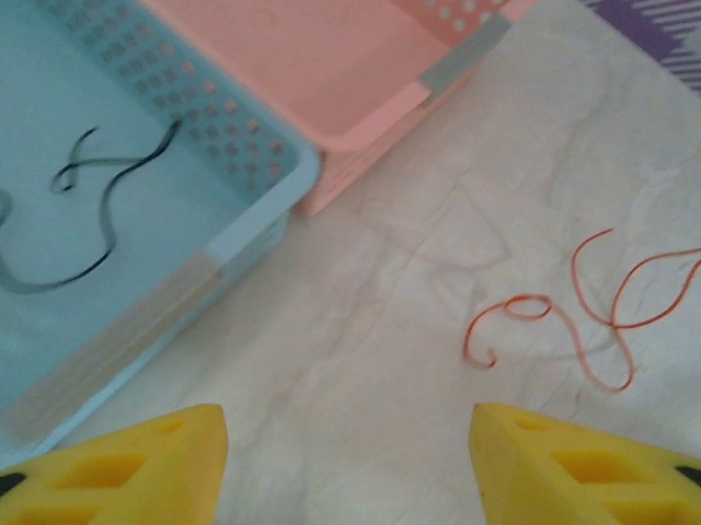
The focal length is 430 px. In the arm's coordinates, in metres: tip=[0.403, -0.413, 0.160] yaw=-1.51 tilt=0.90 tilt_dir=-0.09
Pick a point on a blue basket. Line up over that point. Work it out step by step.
Blue basket: pixel (203, 210)
Where the gripper would land: (296, 445)
Gap right in the image ≈ -0.060 m
Gap up in the image ≈ 0.125 m
Image right, in the arm's axes = (cos(yaw), sin(yaw)) = (cos(-1.51), sin(-1.51)) = (0.061, -0.998)
Image up, in the arm's axes = (-sin(yaw), cos(yaw)) = (0.998, 0.061)
Move = gap right * image right + gap up * image up = -0.060 * (0.061, -0.998) + 0.125 * (0.998, 0.061) = (0.121, 0.068) m
New position = tip + move = (0.403, -0.413) + (0.121, 0.068) = (0.524, -0.345) m
Distance to move = sqrt(0.121^2 + 0.068^2) = 0.139 m
Lined up to begin with (within 0.02 m)? 0.139 >= 0.02, so no
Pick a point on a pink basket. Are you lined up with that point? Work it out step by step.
Pink basket: pixel (354, 70)
Where the gripper would land: (296, 445)
Gap right in the image ≈ 0.029 m
Gap up in the image ≈ 0.247 m
Image right, in the arm's axes = (cos(yaw), sin(yaw)) = (cos(-1.51), sin(-1.51)) = (0.061, -0.998)
Image up, in the arm's axes = (-sin(yaw), cos(yaw)) = (0.998, 0.061)
Move = gap right * image right + gap up * image up = 0.029 * (0.061, -0.998) + 0.247 * (0.998, 0.061) = (0.248, -0.014) m
New position = tip + move = (0.403, -0.413) + (0.248, -0.014) = (0.651, -0.427) m
Distance to move = sqrt(0.248^2 + (-0.014)^2) = 0.248 m
Lined up (within 0.02 m)? 0.248 >= 0.02, so no
